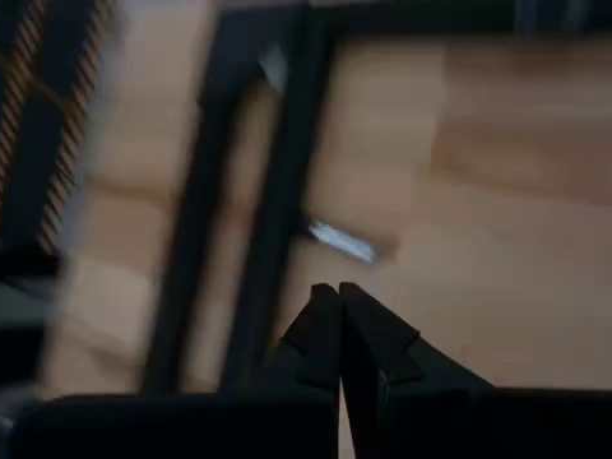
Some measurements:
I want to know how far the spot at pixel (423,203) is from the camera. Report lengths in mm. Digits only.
196
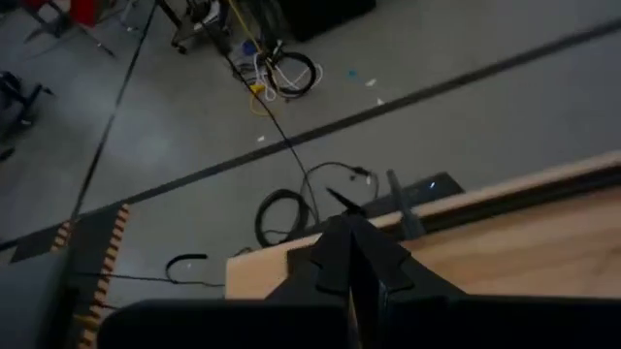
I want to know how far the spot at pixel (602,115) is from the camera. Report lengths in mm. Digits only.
1226
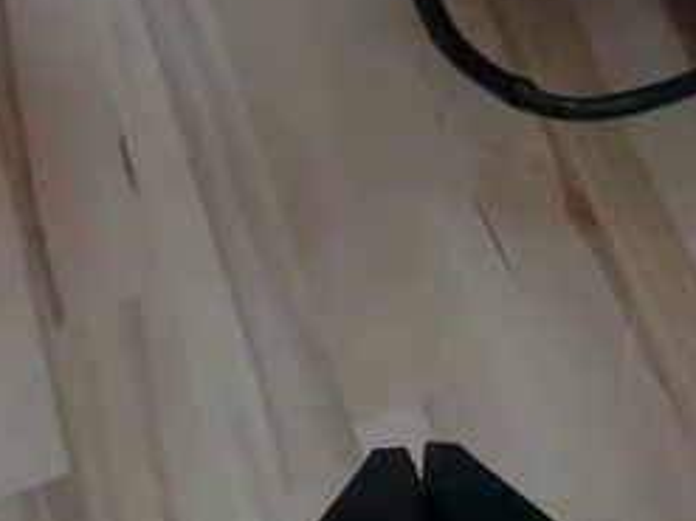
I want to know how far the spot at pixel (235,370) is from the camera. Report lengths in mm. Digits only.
299
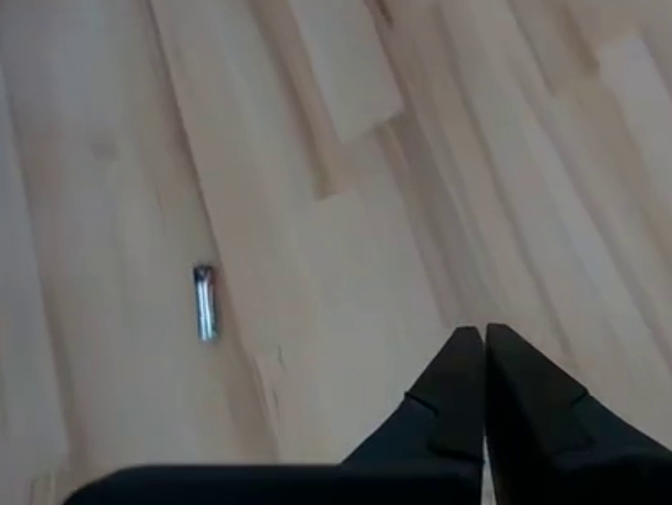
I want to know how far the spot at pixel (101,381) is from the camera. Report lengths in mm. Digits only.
358
